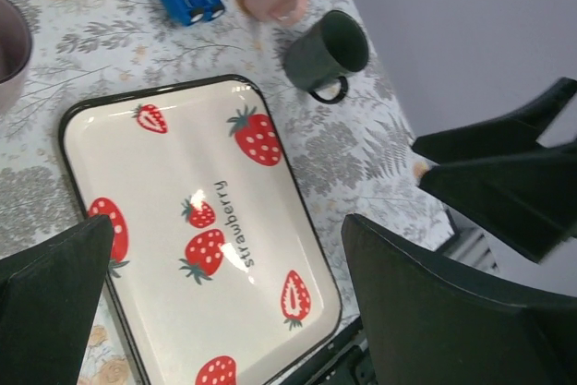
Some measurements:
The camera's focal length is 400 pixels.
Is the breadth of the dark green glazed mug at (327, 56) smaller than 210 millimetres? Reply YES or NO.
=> YES
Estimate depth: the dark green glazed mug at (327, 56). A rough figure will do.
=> ~51 centimetres
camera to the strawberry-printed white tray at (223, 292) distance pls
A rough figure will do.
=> ~45 centimetres
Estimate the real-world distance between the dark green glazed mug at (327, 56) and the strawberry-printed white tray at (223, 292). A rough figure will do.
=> ~32 centimetres
